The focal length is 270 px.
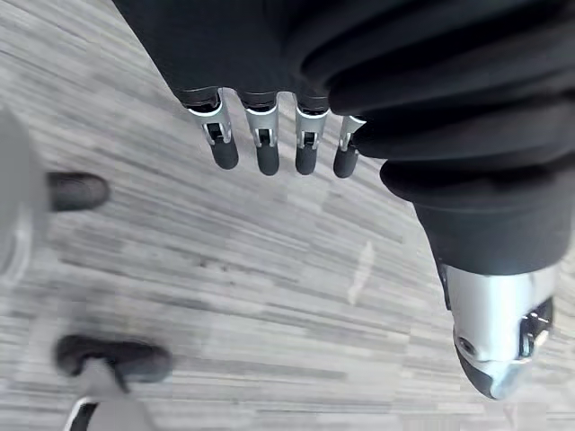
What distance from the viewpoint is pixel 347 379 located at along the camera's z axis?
2.568 feet

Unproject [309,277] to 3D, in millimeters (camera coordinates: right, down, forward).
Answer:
(35, 140, 700)

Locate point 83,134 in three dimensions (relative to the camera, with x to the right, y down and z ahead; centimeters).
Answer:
(-36.9, -15.5, 46.4)

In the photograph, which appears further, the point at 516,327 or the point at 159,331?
the point at 159,331

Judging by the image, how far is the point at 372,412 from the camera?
2.760 ft

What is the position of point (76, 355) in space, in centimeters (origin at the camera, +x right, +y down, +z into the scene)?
(-39.0, 23.3, 47.5)

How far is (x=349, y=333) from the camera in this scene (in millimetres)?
777

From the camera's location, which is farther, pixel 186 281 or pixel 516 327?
pixel 186 281

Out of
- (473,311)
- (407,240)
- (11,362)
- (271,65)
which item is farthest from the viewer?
(407,240)

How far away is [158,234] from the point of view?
0.53 metres

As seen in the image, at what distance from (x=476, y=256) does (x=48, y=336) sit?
24.87 inches

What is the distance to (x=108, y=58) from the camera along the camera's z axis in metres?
0.47

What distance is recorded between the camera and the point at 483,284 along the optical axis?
11.4 centimetres

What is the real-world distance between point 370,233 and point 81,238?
0.68 m

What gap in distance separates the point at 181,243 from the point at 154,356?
22.8 centimetres

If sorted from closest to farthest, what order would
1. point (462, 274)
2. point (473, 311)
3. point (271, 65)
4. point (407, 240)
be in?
1. point (271, 65)
2. point (462, 274)
3. point (473, 311)
4. point (407, 240)

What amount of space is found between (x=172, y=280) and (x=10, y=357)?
10.54 inches

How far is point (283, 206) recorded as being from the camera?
0.65 meters

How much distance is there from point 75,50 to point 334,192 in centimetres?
58.7

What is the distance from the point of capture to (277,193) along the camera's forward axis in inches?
25.31

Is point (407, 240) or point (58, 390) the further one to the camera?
point (407, 240)

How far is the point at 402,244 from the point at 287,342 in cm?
47.0

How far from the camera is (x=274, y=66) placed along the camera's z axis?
7.1cm
